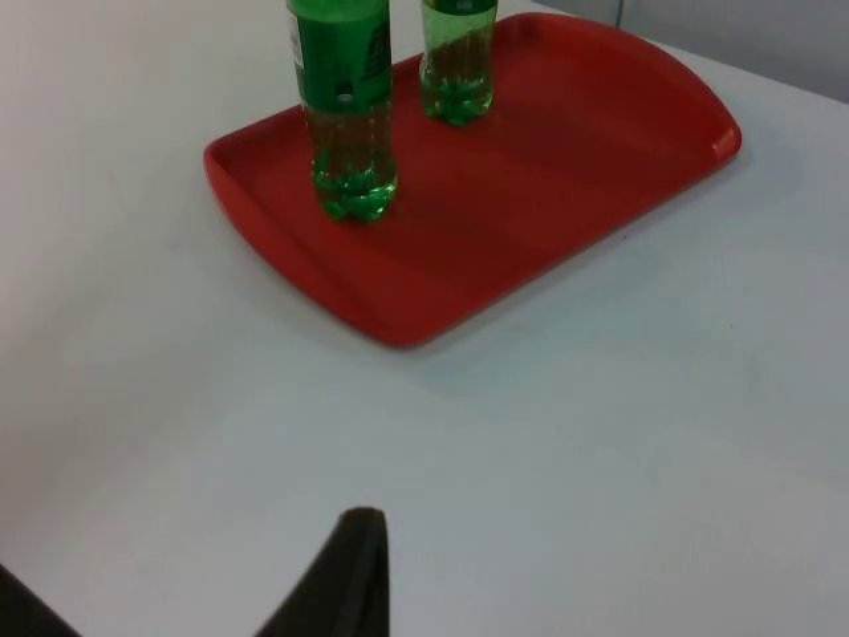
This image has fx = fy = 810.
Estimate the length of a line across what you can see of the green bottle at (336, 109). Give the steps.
True size ≈ 5.7 cm
Edges: (303, 111), (391, 107)
Size in pixels = sqrt((391 - 303)^2 + (111 - 107)^2) = 88 px
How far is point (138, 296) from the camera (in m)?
0.54
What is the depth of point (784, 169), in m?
0.62
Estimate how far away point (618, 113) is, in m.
0.67
